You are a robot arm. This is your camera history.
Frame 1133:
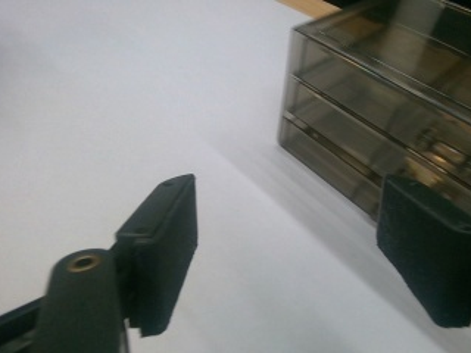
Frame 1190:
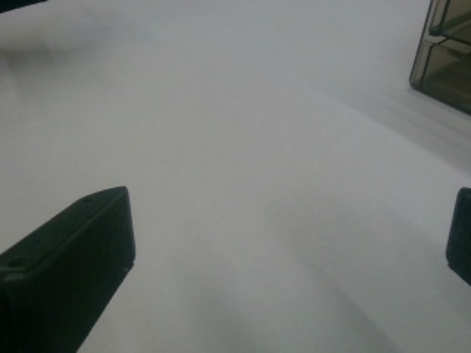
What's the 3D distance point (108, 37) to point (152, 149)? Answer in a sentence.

I get 8.4 inches.

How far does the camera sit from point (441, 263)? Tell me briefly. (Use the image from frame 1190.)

Somewhere near 5.0 inches.

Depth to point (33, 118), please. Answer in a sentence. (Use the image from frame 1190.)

It's 10.1 inches away.

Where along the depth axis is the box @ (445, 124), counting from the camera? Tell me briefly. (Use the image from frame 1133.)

About 6.2 inches from the camera.

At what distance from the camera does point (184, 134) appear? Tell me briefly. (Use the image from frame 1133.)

Close to 11.3 inches.

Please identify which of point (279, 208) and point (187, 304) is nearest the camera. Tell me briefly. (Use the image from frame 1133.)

Should be point (187, 304).

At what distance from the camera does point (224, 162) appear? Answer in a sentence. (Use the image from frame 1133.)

Its depth is about 10.5 inches.

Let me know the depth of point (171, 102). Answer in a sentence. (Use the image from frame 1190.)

It's about 9.5 inches away.

